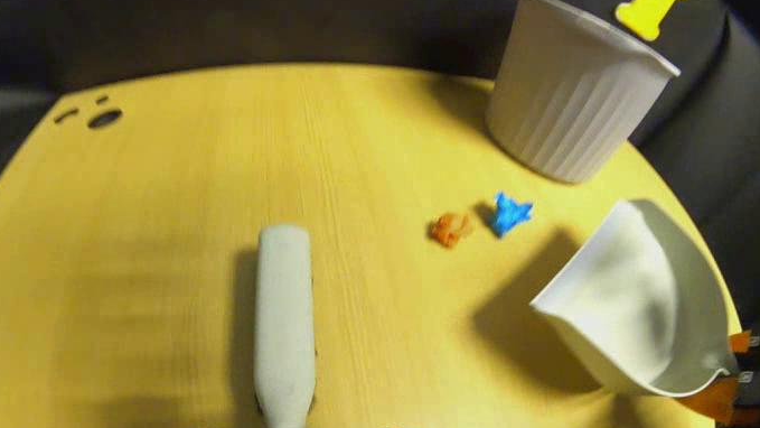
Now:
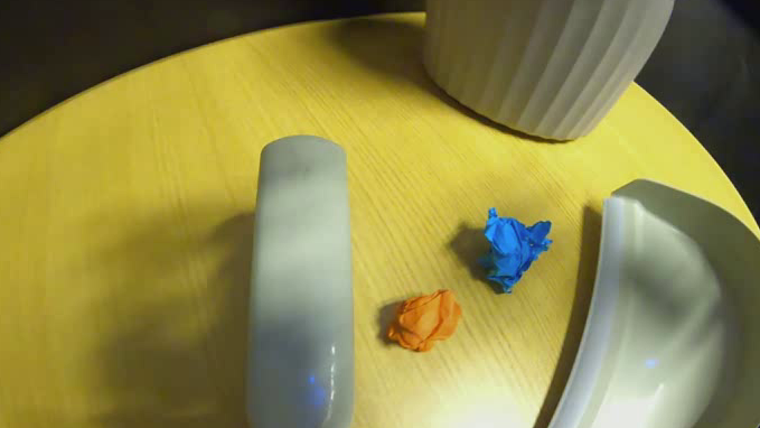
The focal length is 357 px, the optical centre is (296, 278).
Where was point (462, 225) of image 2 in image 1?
[482, 202]
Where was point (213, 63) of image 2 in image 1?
[351, 80]
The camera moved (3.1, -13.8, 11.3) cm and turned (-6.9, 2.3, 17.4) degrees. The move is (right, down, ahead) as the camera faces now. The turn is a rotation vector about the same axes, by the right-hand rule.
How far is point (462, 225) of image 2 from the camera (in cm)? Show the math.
In image 1: (482, 202)
Lens distortion: too large to triangulate
Depth by eye ≈ 20.3 cm
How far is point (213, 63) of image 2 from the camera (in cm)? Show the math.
In image 1: (351, 80)
Lens distortion: too large to triangulate
Depth by eye ≈ 25.3 cm
